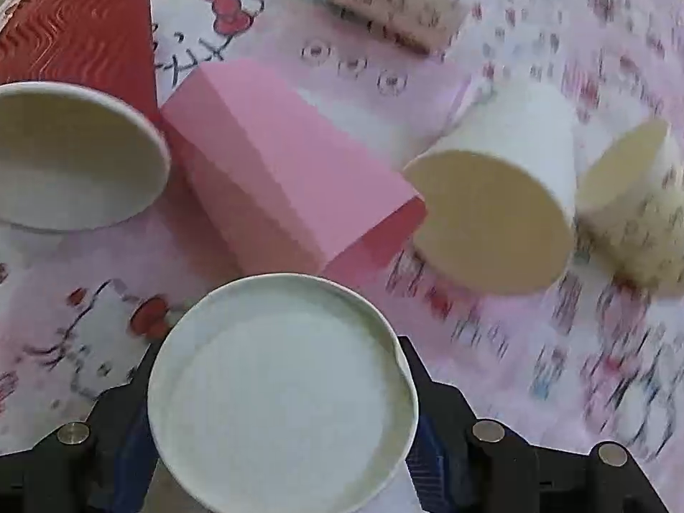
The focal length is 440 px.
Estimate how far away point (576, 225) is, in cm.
19.4
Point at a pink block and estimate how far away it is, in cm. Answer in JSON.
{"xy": [292, 167], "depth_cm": 13.4}
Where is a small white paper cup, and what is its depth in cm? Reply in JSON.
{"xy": [284, 404], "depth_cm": 8.2}
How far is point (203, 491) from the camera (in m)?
0.071
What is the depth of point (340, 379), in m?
0.086
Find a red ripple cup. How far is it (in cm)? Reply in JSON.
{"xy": [69, 95], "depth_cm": 11.2}
